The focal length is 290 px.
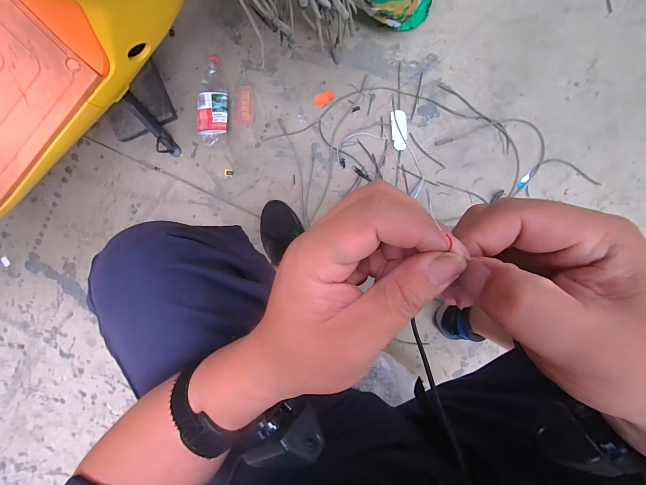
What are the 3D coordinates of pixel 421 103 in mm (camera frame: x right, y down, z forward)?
(234, -329, 680)

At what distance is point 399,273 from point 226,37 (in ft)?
2.685

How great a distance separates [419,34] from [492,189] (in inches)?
15.81

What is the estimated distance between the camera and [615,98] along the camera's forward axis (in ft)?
2.095

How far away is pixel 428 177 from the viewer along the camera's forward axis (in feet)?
2.274

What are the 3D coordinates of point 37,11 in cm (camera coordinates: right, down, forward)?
(-44.3, -35.8, 44.6)

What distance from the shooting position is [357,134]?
696 millimetres

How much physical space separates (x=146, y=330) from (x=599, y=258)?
0.298 meters

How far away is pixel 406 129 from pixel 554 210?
0.633 m

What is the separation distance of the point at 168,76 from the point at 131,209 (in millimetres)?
350

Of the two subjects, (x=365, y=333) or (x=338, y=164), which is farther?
(x=338, y=164)

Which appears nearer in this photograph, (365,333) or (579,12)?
(365,333)

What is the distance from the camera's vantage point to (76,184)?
0.755 metres

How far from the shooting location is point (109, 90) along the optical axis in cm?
53.0

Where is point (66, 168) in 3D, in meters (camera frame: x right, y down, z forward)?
(-0.668, -0.192, 0.747)

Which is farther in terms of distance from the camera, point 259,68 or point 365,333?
point 259,68

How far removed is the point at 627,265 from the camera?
0.109m

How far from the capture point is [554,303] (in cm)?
10.0

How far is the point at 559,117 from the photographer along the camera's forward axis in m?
0.658

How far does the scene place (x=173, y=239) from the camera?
25.9 cm

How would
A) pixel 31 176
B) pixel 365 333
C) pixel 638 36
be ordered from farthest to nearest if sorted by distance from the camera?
1. pixel 638 36
2. pixel 31 176
3. pixel 365 333

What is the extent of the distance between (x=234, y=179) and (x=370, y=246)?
26.53 inches

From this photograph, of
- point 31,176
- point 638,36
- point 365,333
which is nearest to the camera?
point 365,333
